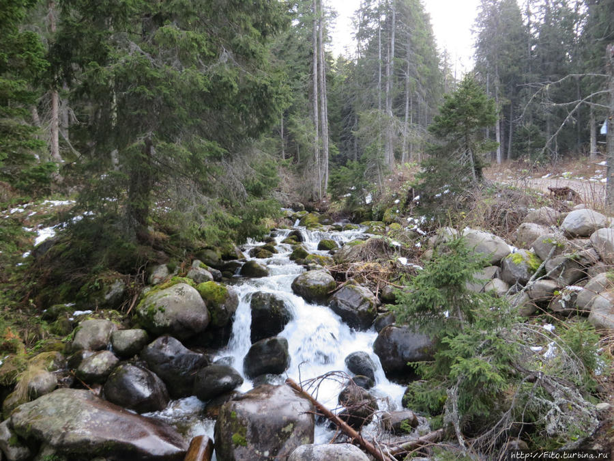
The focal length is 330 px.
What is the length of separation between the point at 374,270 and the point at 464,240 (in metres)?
4.72

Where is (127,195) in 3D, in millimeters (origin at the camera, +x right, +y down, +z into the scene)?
(-3940, -763, 7156)

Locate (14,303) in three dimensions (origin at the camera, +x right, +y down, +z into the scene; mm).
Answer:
(-5166, 1290, 5770)

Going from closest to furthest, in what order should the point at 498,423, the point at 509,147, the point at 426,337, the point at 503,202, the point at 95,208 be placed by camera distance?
the point at 498,423, the point at 426,337, the point at 95,208, the point at 503,202, the point at 509,147

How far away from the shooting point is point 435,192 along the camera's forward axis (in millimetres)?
9641

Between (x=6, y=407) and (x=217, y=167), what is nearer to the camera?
(x=6, y=407)

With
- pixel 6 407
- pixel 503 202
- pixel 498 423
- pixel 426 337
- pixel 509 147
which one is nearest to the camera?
pixel 498 423

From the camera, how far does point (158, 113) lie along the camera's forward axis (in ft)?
21.9

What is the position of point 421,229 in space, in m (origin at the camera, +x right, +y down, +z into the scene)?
(3.32, -0.04, 9.43)

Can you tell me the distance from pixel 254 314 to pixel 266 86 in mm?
5170

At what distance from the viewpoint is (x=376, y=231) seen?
11266 mm

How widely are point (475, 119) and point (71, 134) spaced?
10120 mm

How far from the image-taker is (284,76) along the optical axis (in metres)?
8.27

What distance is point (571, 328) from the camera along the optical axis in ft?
11.6

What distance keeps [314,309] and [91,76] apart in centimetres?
608

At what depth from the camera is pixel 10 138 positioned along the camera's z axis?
3.78 meters

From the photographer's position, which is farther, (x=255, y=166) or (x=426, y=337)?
(x=255, y=166)

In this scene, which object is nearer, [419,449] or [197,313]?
[419,449]

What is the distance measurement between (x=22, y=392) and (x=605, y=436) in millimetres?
6434

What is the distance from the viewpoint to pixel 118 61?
5.91 meters

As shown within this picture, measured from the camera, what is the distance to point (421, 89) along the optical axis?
24.2m

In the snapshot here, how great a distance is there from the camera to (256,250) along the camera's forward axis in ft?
35.2

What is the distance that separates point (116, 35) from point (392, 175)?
41.9 ft
